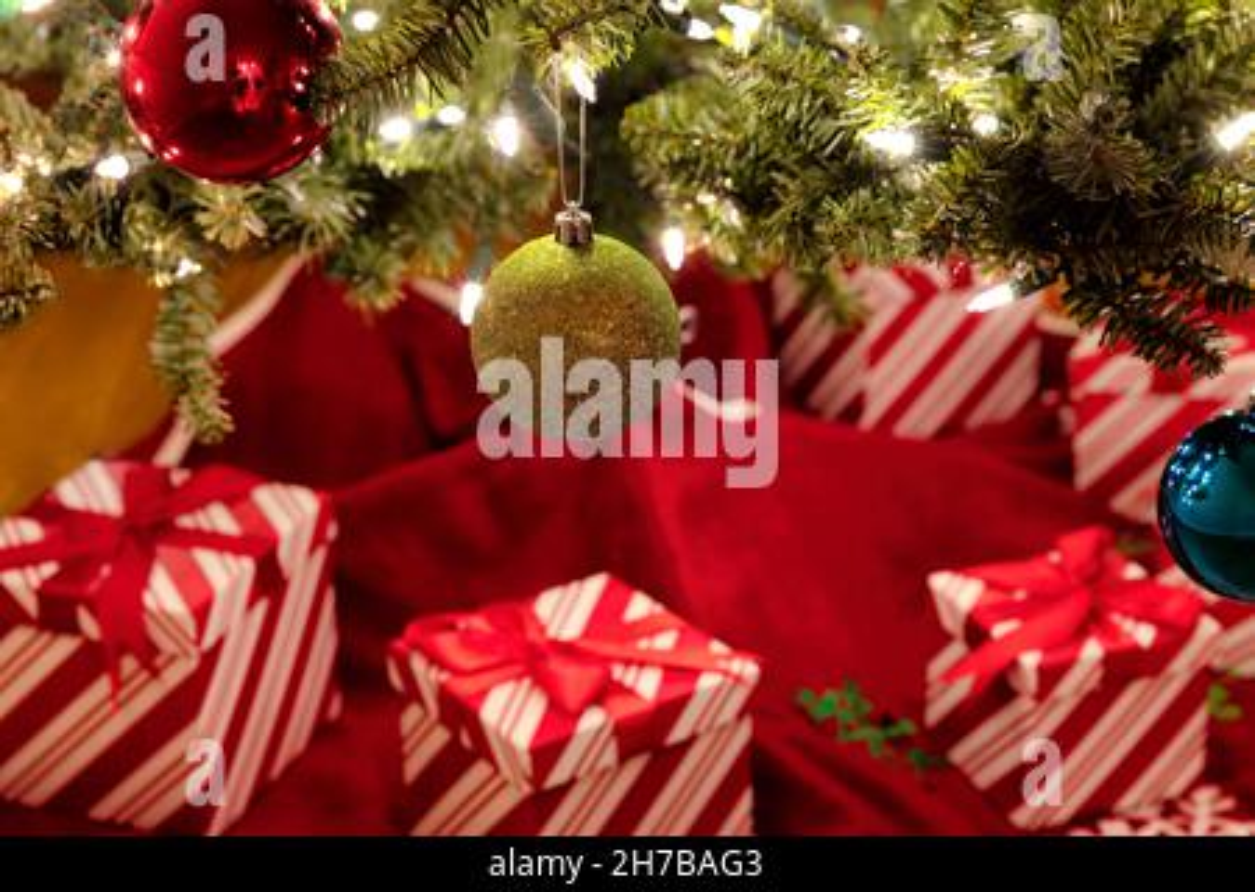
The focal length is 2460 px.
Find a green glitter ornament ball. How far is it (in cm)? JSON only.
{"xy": [578, 316], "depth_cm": 86.7}
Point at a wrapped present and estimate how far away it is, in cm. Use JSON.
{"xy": [573, 720], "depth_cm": 109.9}
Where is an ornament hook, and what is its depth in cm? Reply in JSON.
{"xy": [573, 207], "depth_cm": 87.9}
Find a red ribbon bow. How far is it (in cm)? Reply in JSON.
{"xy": [548, 656], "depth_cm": 113.5}
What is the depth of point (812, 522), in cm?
133.5
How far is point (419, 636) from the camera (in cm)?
116.3
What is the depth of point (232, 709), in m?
1.176
